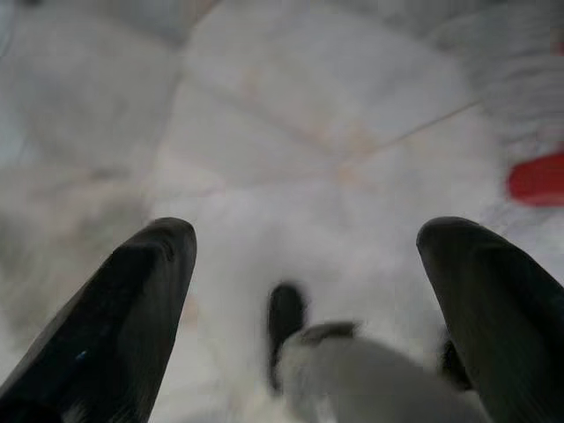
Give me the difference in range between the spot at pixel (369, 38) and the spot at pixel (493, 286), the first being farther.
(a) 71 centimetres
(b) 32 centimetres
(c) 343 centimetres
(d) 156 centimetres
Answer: a
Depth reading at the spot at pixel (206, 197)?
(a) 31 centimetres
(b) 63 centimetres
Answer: b
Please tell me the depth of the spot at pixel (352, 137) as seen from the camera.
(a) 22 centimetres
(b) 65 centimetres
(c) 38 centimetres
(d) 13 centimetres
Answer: b
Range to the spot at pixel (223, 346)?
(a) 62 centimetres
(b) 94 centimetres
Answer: a
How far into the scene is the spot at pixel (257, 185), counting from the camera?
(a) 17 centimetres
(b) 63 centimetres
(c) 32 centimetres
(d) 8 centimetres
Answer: b
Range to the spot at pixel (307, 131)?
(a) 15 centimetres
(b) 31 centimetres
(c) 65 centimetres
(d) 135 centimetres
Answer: c
